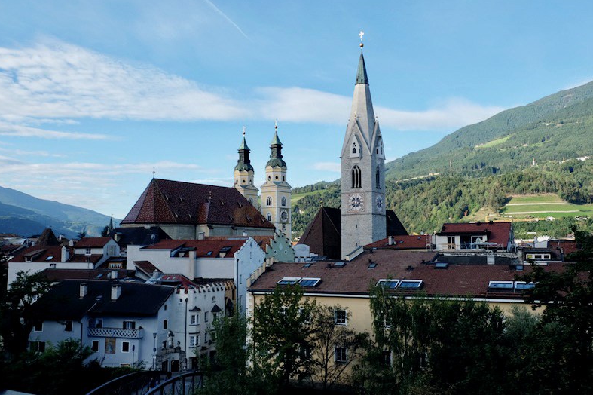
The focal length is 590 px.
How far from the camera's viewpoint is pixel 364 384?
2925 centimetres

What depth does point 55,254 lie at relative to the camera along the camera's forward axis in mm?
74178

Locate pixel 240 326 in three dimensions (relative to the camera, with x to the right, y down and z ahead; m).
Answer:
(-3.05, 7.08, 32.47)

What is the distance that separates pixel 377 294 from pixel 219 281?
102 ft

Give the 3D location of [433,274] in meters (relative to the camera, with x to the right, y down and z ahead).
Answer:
(9.15, 5.16, 39.51)

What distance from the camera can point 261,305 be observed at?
35749 millimetres

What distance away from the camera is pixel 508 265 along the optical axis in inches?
1538

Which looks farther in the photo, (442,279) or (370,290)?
(442,279)

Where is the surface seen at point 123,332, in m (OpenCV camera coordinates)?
(-13.99, 10.97, 48.08)

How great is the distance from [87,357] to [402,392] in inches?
1079

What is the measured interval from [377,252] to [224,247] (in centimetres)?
2092

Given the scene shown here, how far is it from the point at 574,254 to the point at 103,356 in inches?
1510

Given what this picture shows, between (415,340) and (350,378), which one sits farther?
(350,378)

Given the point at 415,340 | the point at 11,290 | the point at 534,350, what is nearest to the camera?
the point at 534,350

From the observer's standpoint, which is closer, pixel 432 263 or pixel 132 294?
pixel 432 263

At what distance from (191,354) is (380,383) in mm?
26550

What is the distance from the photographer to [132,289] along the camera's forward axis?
51.4 m

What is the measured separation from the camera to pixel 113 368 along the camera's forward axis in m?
45.9

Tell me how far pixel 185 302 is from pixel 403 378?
90.8 ft

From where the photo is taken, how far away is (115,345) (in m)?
48.5

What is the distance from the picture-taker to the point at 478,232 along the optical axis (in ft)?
198

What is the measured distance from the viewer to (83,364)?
43615 millimetres

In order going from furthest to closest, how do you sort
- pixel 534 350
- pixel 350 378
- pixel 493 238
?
1. pixel 493 238
2. pixel 350 378
3. pixel 534 350
